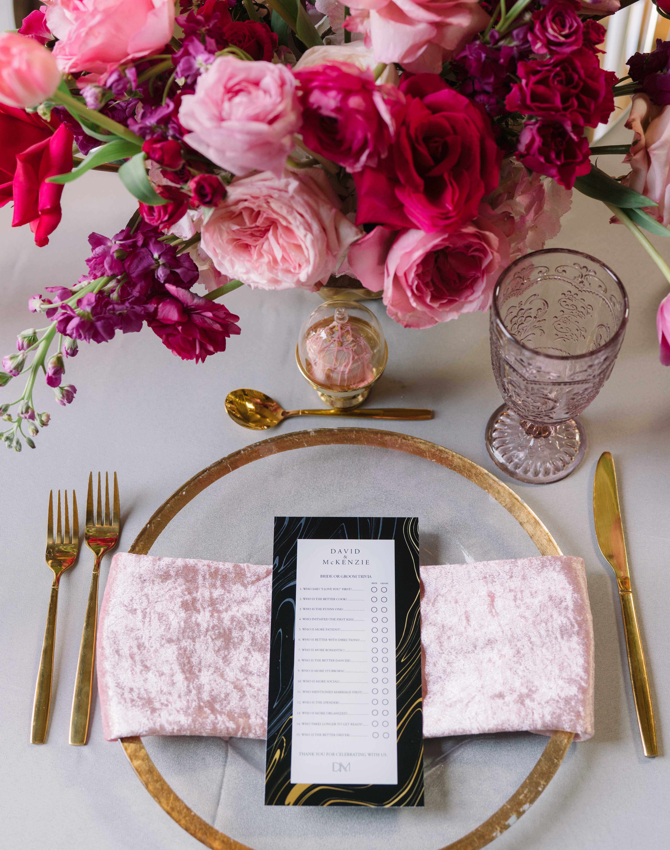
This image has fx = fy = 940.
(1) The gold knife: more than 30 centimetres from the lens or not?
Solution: yep
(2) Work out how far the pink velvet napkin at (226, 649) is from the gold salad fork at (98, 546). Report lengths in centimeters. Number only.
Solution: 13.4
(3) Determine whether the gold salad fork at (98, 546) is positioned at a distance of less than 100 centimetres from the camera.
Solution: yep
